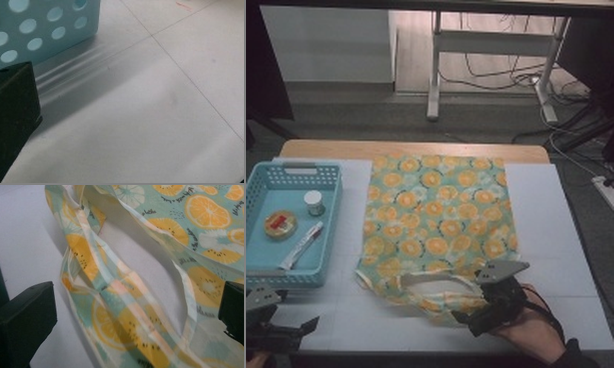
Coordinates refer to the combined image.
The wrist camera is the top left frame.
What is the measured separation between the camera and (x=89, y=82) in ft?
0.489

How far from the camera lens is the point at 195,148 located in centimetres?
13.6

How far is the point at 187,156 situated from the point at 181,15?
0.109 meters

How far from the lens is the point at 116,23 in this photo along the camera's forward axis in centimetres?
17.2

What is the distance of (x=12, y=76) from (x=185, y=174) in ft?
0.340

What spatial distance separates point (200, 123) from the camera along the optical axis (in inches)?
5.64

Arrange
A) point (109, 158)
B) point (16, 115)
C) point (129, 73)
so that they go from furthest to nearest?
point (129, 73), point (109, 158), point (16, 115)

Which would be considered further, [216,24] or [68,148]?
[216,24]

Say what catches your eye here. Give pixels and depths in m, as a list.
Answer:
- basket wall (35, 14): 0.112 m

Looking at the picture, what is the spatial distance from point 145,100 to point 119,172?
0.047 meters

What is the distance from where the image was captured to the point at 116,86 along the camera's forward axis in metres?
0.149

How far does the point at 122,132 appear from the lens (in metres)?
0.137

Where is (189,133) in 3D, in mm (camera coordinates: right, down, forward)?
(41, 26, 140)

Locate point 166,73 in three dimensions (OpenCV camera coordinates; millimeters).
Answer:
(31, -13, 157)

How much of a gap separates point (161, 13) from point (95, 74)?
0.075m

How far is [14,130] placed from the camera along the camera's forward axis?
7.5 centimetres

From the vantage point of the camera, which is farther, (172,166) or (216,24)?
(216,24)

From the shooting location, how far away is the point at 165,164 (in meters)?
0.131
